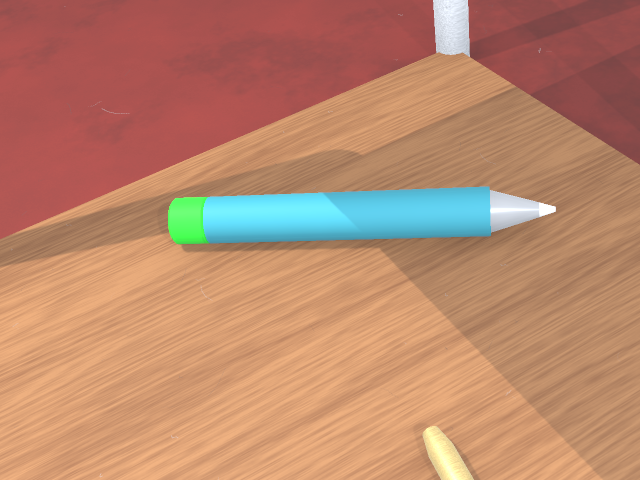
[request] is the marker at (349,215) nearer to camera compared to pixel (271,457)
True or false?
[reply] False.
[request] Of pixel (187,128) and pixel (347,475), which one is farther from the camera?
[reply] Pixel (187,128).
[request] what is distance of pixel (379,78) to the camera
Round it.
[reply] Approx. 39 centimetres.
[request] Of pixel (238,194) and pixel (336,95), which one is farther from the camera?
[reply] Pixel (336,95).
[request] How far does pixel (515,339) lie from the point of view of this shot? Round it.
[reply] Approx. 26 centimetres.
